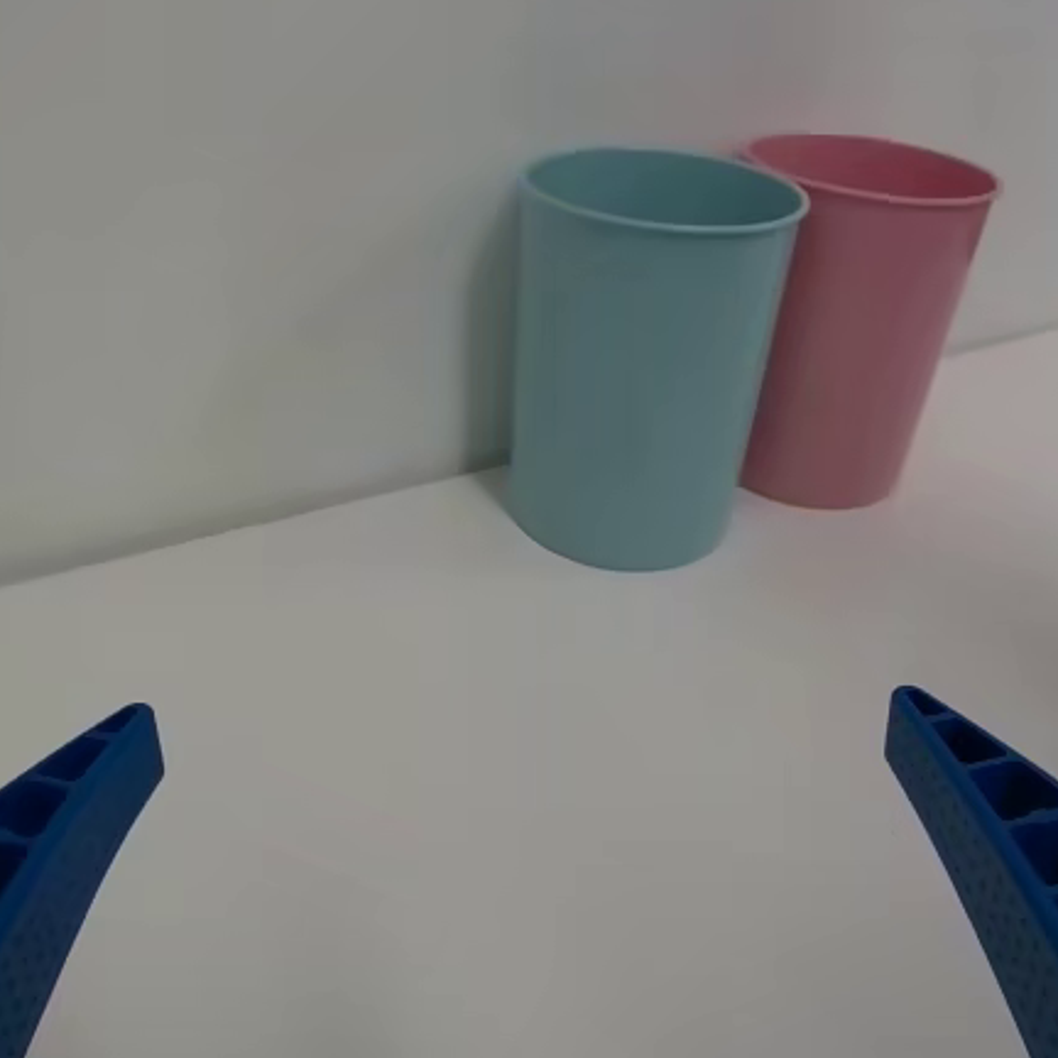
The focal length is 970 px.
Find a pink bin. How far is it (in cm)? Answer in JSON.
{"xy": [880, 260], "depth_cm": 57.7}
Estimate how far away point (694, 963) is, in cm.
37.7
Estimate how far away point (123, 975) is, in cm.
36.1
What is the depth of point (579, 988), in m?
0.366
